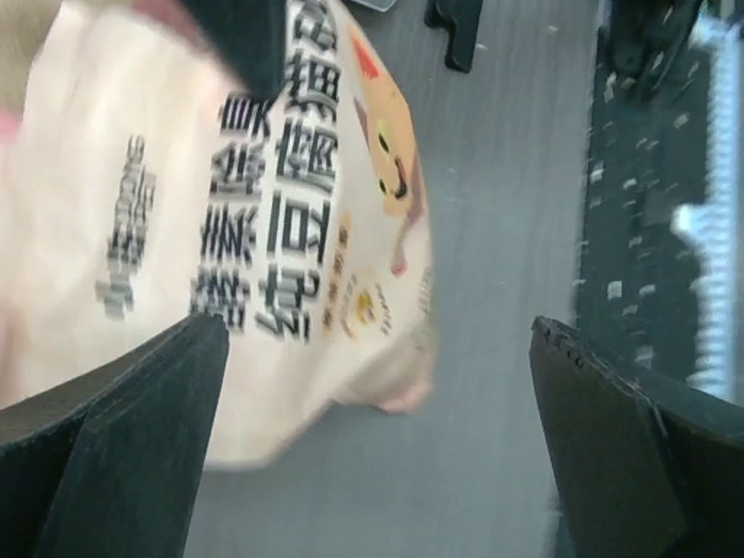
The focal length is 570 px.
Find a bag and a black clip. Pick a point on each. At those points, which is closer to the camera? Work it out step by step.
Bag: pixel (153, 195), depth ≈ 22.0 cm
Black clip: pixel (454, 6), depth ≈ 45.7 cm
Comparison: 22.0 < 45.7
Closer to the camera: bag
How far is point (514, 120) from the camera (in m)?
0.457
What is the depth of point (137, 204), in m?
0.217
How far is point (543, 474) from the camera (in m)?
0.402
